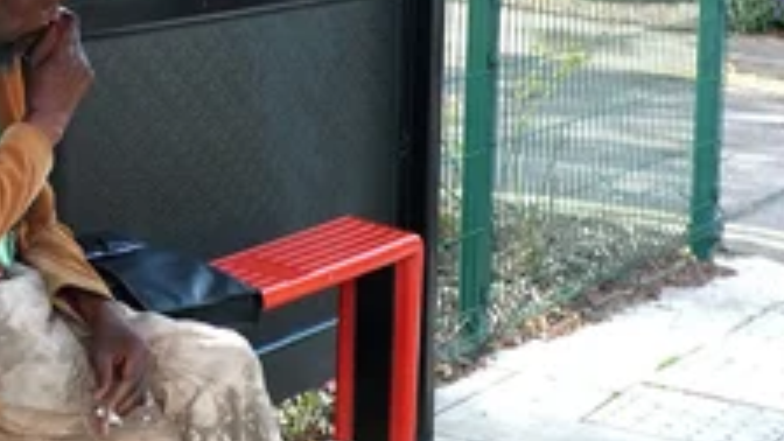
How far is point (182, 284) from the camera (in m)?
3.78
